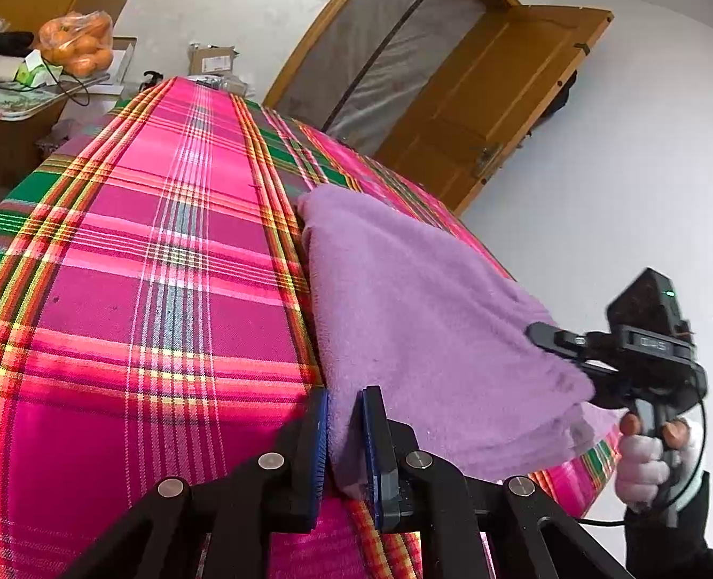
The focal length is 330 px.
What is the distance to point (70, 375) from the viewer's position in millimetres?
73

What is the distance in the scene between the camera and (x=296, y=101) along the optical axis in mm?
1724

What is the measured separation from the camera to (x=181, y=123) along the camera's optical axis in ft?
0.91

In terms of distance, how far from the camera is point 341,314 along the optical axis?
15.9 cm

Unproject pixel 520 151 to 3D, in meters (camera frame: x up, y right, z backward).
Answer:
(0.676, 0.791, -1.352)

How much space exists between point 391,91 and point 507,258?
4.350 feet

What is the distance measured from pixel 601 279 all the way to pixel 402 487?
4.039 ft

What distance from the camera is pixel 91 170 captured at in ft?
0.48

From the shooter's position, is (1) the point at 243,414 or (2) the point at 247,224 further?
(2) the point at 247,224

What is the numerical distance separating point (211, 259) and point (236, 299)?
3.0cm

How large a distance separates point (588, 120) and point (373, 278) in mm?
1543

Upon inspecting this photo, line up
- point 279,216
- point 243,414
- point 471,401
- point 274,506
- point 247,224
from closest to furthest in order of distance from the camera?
point 274,506 → point 243,414 → point 471,401 → point 247,224 → point 279,216

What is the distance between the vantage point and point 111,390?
80 millimetres

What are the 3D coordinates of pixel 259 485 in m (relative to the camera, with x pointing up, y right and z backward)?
(-0.045, -0.023, -0.064)

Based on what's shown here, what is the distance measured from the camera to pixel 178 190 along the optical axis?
0.19m

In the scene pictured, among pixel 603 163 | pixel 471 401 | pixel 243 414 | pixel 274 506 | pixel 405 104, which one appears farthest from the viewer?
pixel 405 104

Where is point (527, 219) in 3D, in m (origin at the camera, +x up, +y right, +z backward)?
(0.310, 0.737, -1.260)

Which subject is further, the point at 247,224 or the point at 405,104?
the point at 405,104

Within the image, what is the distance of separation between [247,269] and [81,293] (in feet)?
0.29

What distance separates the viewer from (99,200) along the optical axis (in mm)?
134

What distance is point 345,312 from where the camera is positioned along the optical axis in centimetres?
16.0

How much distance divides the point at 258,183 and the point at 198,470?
23.5cm

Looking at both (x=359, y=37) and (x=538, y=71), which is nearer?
(x=538, y=71)
